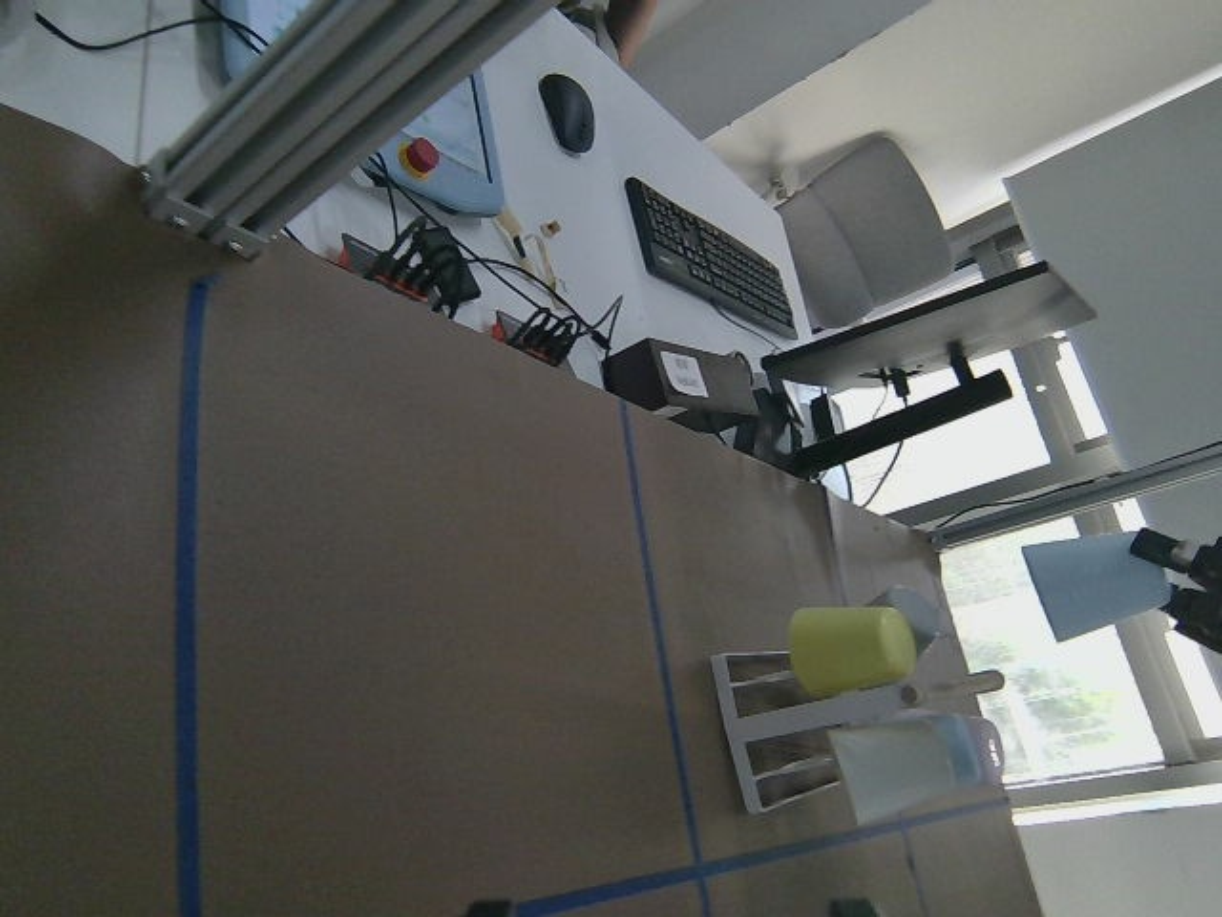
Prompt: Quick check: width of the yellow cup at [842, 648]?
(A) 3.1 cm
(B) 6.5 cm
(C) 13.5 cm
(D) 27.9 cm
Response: (B)

